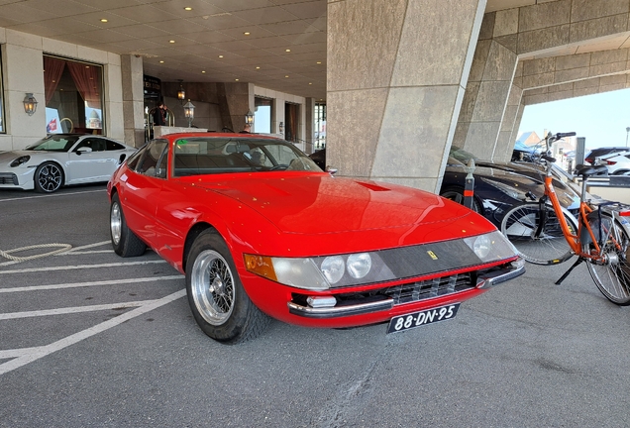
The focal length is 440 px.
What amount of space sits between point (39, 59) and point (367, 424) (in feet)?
54.2

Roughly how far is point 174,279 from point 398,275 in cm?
238

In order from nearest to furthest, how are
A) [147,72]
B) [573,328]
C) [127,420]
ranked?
[127,420]
[573,328]
[147,72]

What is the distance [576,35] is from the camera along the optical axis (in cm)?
1269

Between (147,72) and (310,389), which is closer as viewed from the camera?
(310,389)

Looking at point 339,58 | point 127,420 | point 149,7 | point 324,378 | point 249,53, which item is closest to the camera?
point 127,420

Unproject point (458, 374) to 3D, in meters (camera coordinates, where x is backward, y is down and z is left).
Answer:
(-2.36, 0.85, -0.76)

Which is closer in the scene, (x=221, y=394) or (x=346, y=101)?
(x=221, y=394)

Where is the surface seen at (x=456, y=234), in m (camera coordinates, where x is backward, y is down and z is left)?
(-2.49, 0.11, -0.79)

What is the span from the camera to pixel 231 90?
2483 centimetres

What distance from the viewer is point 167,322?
2982mm

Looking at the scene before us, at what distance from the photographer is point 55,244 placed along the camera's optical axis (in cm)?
515

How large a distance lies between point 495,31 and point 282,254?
1436cm

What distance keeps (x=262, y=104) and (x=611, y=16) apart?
67.3ft

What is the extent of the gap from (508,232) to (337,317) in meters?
3.80

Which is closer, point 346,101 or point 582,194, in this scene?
point 582,194

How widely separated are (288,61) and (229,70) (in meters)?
3.70

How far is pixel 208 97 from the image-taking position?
2530 centimetres

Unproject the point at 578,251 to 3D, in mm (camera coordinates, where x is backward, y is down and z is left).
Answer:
(-3812, 319, -2266)

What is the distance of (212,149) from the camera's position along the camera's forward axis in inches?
145

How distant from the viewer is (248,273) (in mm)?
2236

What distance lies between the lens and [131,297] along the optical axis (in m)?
3.46

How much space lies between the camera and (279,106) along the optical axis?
1178 inches
